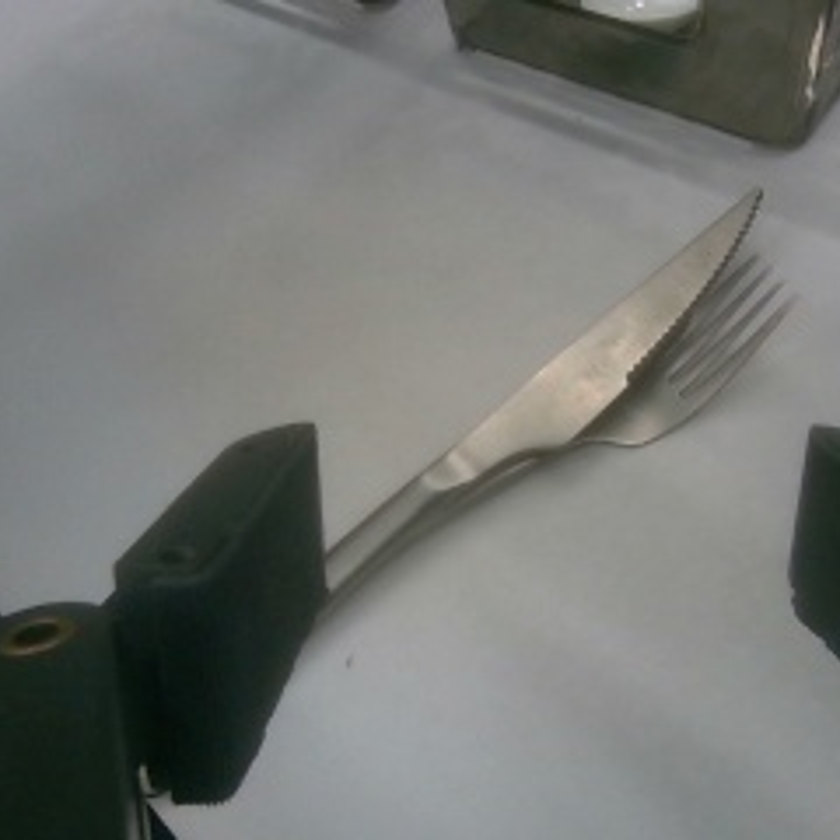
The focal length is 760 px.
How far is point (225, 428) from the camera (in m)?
0.242
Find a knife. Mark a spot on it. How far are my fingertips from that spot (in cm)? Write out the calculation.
Where the fingertips would meet: pixel (548, 463), depth ≈ 11.2 cm
Knife: pixel (579, 383), depth ≈ 20.7 cm
Forward = object depth - fingertip depth = 20.7 - 11.2 = 9.5 cm
Right of the fingertips ≈ 1.6 cm
Down from the fingertips ≈ -1.6 cm
Total distance = √(forward² + right² + down²) = √(9.5² + 1.6² + (-1.6)²) = 9.8 cm
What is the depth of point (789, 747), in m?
0.168
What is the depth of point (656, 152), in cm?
26.0
